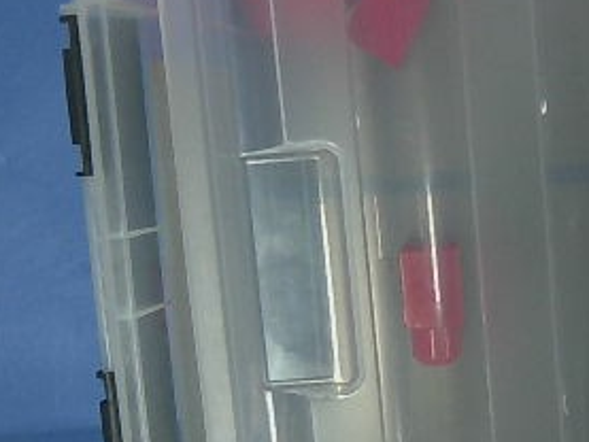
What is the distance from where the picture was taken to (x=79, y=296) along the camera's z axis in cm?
52.2

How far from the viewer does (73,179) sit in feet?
1.68

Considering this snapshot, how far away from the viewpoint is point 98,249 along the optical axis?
0.32 m

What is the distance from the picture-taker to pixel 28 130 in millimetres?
514

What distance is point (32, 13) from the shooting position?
0.50 m
